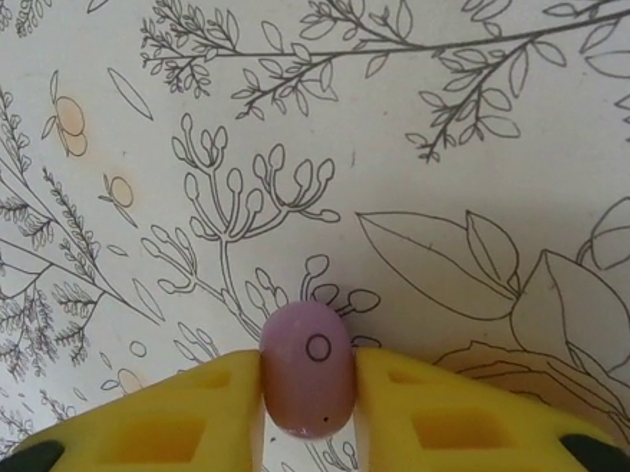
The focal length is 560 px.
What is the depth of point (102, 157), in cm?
12.0
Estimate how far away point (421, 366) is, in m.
0.082
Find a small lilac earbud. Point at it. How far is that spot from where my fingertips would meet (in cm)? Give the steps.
Where the fingertips would meet: pixel (309, 376), depth: about 9.3 cm
Small lilac earbud: pixel (309, 383), depth: about 8.7 cm
Forward = object depth - fingertip depth = 8.7 - 9.3 = -0.6 cm
Right of the fingertips: about 0.0 cm
Down from the fingertips: about -0.1 cm
Straight-line distance = sqrt(forward^2 + right^2 + down^2) = sqrt((-0.6)^2 + 0.0^2 + (-0.1)^2) = 0.6 cm
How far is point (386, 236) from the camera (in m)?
0.087
